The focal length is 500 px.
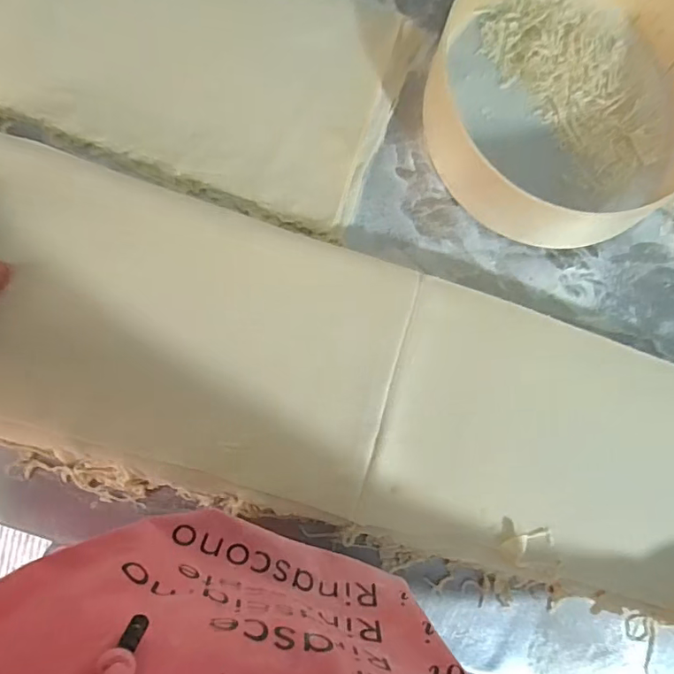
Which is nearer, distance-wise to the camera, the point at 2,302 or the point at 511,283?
the point at 2,302

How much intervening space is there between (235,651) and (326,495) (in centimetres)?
24.9

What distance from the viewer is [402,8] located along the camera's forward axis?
62.4cm

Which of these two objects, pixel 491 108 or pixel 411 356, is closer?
pixel 411 356

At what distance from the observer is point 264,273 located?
0.48 m

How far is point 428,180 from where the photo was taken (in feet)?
1.93

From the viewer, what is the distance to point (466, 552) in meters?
0.47

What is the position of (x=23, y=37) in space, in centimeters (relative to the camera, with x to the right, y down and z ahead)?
(-29.9, -27.6, 53.4)

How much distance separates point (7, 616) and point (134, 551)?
0.07 meters

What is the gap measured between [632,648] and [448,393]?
0.36 meters

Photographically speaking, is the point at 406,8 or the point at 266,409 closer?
the point at 266,409

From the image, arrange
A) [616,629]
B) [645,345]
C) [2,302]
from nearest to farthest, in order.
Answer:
[2,302] < [616,629] < [645,345]

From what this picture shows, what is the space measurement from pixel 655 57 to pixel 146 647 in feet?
2.45

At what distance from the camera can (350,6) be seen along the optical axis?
23.70 inches

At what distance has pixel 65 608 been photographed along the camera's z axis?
214 mm

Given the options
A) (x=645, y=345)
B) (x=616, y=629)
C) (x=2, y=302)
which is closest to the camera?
(x=2, y=302)

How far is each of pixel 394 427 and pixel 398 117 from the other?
343 millimetres

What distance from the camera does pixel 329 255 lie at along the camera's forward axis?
0.51 m

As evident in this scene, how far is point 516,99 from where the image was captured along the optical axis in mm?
601

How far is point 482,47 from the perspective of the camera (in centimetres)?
61.5

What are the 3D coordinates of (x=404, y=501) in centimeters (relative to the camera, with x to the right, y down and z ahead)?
(6.5, 16.1, 46.7)

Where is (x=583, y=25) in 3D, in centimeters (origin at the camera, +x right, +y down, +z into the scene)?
(26.5, -32.5, 61.5)

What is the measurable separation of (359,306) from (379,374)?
0.223 ft
